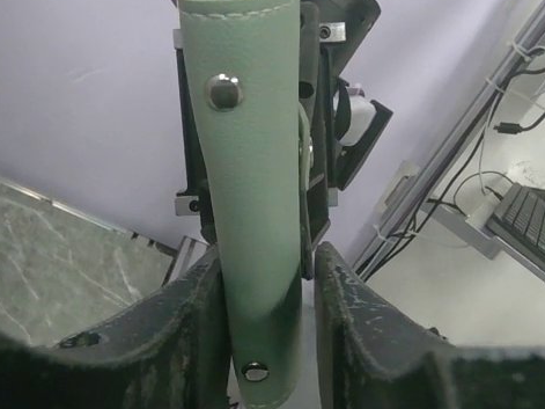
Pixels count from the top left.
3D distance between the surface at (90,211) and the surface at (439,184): 0.599 m
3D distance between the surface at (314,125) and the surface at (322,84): 0.022 m
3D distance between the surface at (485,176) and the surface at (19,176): 0.828 m
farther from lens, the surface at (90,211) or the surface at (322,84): the surface at (90,211)
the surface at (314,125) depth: 0.212 m
